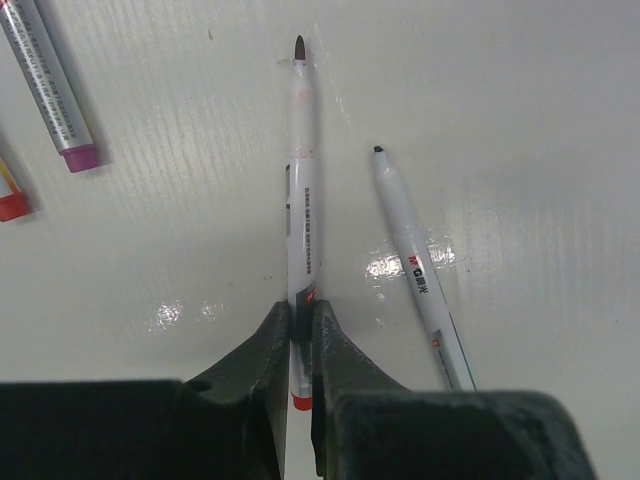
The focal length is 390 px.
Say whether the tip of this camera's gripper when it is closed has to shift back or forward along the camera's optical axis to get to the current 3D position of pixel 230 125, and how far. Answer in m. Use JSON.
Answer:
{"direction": "back", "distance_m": 0.020}

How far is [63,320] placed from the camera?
5.90 inches

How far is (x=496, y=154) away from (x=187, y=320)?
0.129 m

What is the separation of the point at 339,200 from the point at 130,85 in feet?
0.254

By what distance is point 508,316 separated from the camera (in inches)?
6.00

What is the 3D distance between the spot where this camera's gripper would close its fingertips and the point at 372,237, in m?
0.038

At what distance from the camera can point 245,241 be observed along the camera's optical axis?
14.1cm

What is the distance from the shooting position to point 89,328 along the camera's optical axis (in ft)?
0.496

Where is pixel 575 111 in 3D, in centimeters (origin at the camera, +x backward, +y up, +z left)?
(-12.9, 4.4, -8.4)

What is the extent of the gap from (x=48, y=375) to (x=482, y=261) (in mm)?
179

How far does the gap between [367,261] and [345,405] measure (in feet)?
0.365

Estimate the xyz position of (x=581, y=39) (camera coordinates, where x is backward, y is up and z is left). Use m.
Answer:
(-0.122, 0.065, -0.081)

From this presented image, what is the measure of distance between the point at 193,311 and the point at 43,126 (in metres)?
0.081

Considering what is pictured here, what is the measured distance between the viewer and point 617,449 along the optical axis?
17.5cm

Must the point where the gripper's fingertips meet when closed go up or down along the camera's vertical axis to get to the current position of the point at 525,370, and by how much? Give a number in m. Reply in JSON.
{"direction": "down", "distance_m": 0.028}

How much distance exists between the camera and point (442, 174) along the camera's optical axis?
135 millimetres

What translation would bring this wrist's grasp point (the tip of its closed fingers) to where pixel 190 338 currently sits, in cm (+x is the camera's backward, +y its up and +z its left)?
(-0.5, -1.3, 4.5)

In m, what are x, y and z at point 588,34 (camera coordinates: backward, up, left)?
(-0.122, 0.066, -0.083)

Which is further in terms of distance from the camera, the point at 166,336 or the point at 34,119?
the point at 166,336

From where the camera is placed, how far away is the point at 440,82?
0.125m

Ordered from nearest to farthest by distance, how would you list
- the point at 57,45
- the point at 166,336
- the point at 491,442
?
the point at 491,442 < the point at 57,45 < the point at 166,336

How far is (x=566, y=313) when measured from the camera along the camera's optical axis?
153 millimetres

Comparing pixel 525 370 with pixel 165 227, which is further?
pixel 525 370

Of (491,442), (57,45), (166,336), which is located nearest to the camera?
(491,442)

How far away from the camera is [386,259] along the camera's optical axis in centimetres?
14.4

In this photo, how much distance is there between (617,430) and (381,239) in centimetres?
14.2

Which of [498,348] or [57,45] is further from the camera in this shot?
[498,348]
